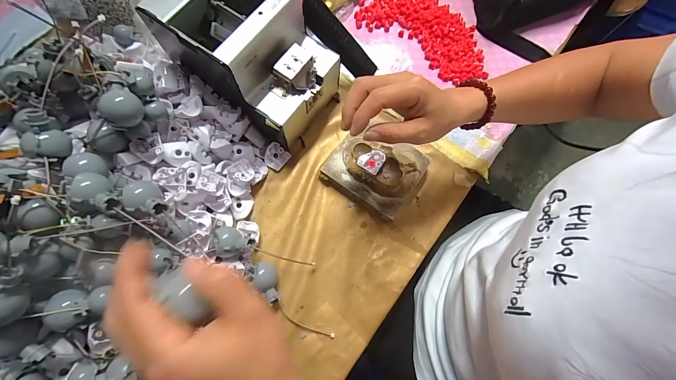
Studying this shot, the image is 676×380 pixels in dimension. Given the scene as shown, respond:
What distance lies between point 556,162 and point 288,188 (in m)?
1.330

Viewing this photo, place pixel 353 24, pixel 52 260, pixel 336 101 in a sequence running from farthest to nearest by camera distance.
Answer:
1. pixel 353 24
2. pixel 336 101
3. pixel 52 260

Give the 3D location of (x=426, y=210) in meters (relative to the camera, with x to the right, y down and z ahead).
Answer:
(0.122, 0.028, 0.411)

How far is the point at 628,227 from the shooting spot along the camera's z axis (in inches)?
6.68

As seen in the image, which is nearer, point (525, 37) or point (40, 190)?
point (40, 190)

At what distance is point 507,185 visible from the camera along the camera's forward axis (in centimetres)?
121.5

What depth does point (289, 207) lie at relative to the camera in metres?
0.404

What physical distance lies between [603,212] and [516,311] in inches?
3.23

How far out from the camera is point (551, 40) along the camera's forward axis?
1.657 feet

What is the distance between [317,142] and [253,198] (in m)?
0.120

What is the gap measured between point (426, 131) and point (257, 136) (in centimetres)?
23.4

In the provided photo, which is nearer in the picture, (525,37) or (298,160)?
(298,160)

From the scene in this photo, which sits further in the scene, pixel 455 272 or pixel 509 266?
pixel 455 272

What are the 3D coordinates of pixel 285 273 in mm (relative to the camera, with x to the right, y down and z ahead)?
(-66, 105, 377)

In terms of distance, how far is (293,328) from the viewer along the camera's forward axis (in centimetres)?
35.8

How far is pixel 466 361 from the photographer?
0.313m

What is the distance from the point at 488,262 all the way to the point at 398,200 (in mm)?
129

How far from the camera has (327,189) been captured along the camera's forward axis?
41.3 cm

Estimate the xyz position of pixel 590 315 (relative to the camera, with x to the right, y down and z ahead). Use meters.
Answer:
(0.134, 0.067, 0.158)

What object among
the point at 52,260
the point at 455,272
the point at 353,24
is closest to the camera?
the point at 52,260

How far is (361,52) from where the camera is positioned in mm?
417

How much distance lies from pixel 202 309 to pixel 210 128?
0.895 feet

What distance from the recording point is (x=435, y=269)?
410 mm
